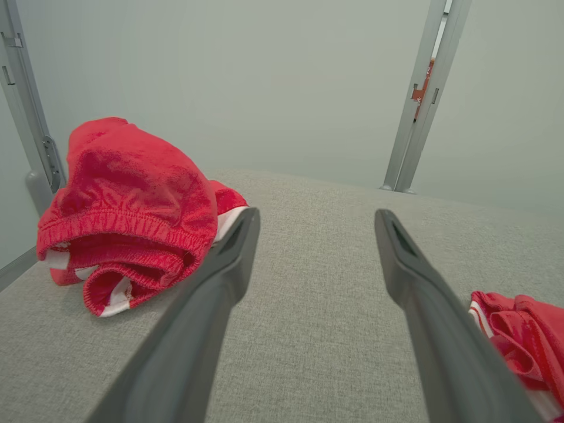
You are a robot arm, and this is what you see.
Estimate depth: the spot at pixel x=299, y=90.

It's about 68.2 cm away.

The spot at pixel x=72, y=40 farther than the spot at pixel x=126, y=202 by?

About 51.2 cm.

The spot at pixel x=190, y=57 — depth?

Roughly 69.5 cm from the viewpoint.

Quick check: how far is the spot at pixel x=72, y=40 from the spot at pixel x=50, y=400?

About 86.2 cm, straight-line.

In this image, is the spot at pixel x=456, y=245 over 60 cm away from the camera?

nope

